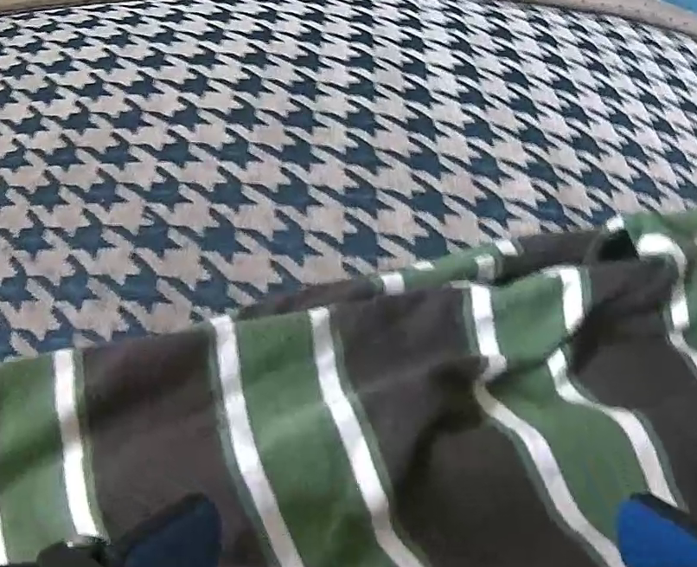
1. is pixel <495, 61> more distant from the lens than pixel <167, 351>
yes
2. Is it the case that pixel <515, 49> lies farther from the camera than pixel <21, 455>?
yes
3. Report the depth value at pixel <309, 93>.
27.4 cm
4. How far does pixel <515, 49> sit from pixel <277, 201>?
16.2 cm
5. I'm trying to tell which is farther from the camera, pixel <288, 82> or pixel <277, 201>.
pixel <288, 82>
